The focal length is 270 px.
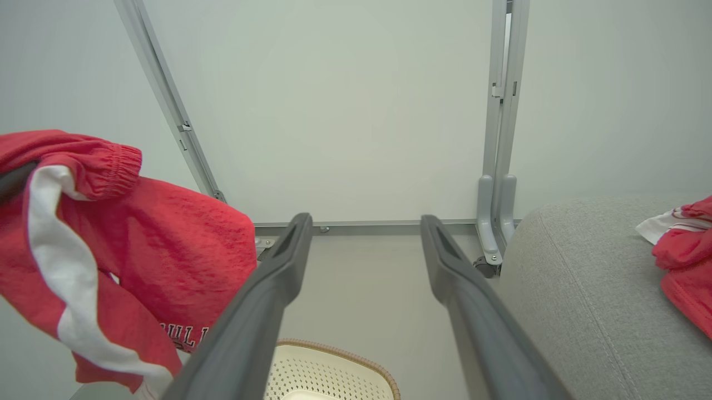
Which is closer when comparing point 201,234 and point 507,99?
point 201,234

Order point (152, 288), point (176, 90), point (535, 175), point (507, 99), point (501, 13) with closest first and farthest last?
1. point (152, 288)
2. point (501, 13)
3. point (507, 99)
4. point (535, 175)
5. point (176, 90)

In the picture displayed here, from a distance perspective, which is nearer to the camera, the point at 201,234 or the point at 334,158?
the point at 201,234

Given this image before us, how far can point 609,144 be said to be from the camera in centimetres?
70.6

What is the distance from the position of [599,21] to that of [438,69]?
0.366 meters

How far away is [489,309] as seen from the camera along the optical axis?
6.8cm

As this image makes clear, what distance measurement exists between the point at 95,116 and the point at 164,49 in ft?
1.097

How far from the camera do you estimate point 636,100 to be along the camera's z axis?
644 mm

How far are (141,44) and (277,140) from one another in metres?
0.457

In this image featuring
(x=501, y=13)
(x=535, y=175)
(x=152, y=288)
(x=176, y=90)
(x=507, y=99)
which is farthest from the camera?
(x=176, y=90)

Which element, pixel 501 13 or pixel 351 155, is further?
pixel 351 155

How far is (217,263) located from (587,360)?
0.382m

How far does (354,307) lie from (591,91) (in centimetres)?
83.4

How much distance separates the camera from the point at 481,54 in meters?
0.678

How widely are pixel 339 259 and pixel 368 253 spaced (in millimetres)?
104

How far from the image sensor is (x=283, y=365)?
0.540m

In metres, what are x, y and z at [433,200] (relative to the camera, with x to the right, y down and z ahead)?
(0.259, 0.006, 0.903)

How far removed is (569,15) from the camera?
1.958ft

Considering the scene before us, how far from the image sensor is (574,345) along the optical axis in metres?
0.296

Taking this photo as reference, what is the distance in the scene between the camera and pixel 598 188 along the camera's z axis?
763mm

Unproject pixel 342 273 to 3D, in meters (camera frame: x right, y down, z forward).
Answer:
(-0.039, 0.243, 0.887)

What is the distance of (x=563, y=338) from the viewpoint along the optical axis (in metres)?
0.314

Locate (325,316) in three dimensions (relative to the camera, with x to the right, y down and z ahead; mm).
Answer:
(-81, 326, 750)
